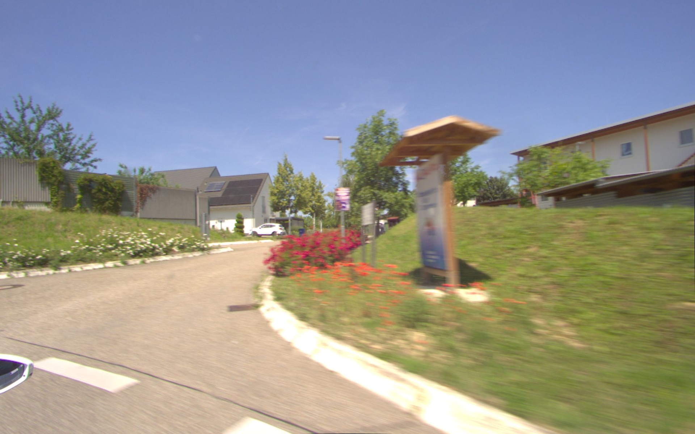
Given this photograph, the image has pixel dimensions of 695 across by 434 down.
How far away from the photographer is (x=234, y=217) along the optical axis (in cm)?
4723

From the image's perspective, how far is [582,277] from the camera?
5.00 meters

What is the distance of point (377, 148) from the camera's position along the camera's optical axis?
20667 mm

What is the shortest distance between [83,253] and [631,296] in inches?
566

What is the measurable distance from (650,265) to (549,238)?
177 centimetres

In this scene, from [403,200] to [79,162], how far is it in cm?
2653

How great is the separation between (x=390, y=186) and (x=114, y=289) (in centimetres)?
1467

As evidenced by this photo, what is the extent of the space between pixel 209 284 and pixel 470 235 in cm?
627

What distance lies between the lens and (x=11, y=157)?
74.9ft

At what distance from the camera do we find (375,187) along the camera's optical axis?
19578 millimetres

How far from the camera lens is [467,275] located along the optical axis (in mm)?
6616

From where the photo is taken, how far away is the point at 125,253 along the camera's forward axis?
12952mm

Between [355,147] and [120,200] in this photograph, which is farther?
[120,200]

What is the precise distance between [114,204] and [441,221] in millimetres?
28398

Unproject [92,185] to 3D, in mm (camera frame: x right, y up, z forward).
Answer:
(-18265, 2626, 25401)

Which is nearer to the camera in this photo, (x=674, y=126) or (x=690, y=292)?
(x=690, y=292)

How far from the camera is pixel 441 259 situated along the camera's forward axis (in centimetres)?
556

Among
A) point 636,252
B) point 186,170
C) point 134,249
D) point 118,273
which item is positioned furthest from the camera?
point 186,170

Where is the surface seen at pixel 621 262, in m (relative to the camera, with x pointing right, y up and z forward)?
(3.78, -0.51, 4.91)

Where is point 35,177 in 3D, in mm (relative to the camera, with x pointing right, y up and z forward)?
(-20537, 2920, 23349)

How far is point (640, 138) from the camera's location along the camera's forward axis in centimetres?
2816

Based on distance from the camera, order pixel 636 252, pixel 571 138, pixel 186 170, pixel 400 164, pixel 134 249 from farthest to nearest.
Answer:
1. pixel 186 170
2. pixel 571 138
3. pixel 134 249
4. pixel 400 164
5. pixel 636 252

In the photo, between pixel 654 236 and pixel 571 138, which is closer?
pixel 654 236
